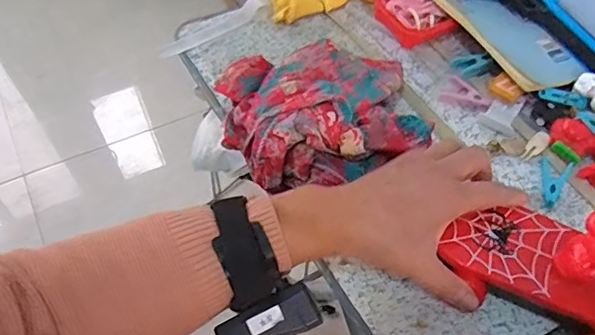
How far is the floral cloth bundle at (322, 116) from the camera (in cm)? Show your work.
Edges: (223, 131), (432, 131)
Real size ≈ 18.9 cm
Apparent size = 432 − 223 = 209 px
Focal length ≈ 530 px
Depth = focal length × real size ÷ apparent size = 530 × 18.9 ÷ 209 = 47.9 cm
